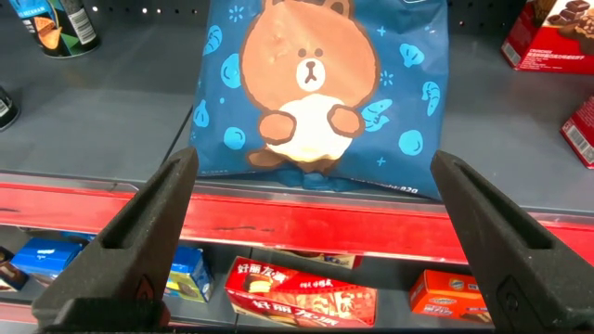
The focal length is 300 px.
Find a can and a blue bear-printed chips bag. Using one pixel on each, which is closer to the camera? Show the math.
Can: pixel (57, 21), depth ≈ 35.0 cm
Blue bear-printed chips bag: pixel (322, 83), depth ≈ 18.8 cm
Depths: 18.8 < 35.0
Answer: blue bear-printed chips bag
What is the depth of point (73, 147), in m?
0.272
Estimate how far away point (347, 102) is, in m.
0.190
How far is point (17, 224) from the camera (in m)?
0.269
